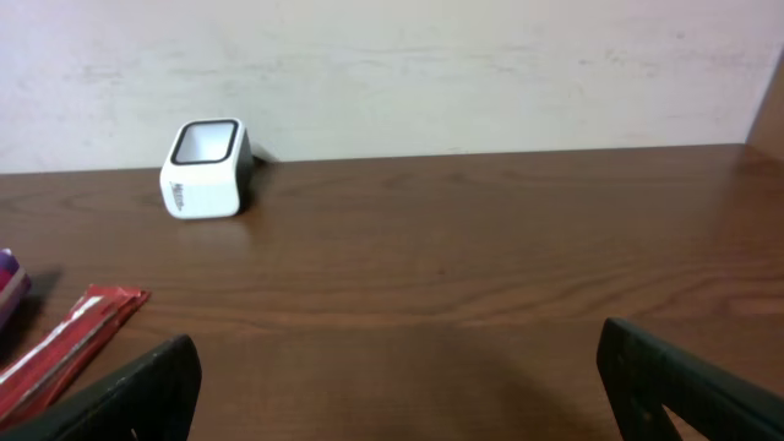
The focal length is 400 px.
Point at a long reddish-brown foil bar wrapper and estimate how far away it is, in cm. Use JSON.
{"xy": [37, 377], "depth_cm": 26.6}
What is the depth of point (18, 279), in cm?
35.1
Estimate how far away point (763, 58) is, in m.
0.54
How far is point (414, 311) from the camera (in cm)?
33.5
